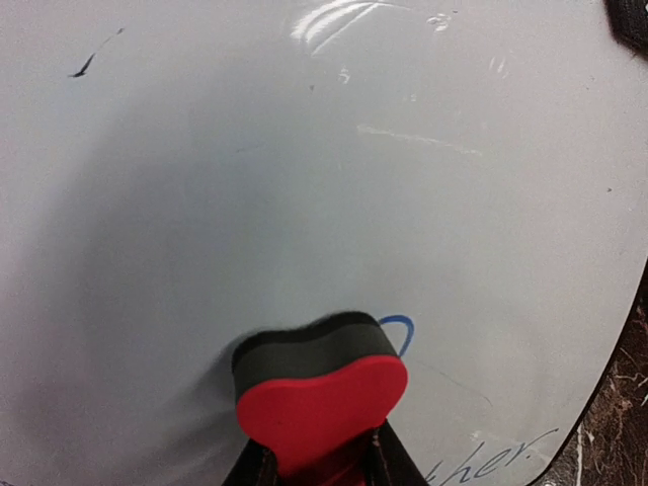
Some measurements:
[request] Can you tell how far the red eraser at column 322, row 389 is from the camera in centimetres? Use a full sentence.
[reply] The camera is separated from the red eraser at column 322, row 389 by 7 cm.
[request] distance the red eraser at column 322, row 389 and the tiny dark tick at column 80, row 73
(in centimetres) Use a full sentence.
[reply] The direct distance between the red eraser at column 322, row 389 and the tiny dark tick at column 80, row 73 works out to 8 cm.
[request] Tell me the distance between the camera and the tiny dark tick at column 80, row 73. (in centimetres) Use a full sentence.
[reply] As far as I can tell, the tiny dark tick at column 80, row 73 is 5 cm from the camera.
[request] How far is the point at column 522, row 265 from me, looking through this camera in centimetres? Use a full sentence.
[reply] The distance from the camera to the point at column 522, row 265 is 9 cm.
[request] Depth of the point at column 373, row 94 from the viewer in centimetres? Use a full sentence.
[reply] The point at column 373, row 94 appears at a camera distance of 7 cm.
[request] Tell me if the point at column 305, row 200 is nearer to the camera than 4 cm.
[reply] no
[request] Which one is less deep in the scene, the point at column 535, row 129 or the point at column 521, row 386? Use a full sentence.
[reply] Between the point at column 535, row 129 and the point at column 521, row 386, the one more in the foreground is the point at column 535, row 129.
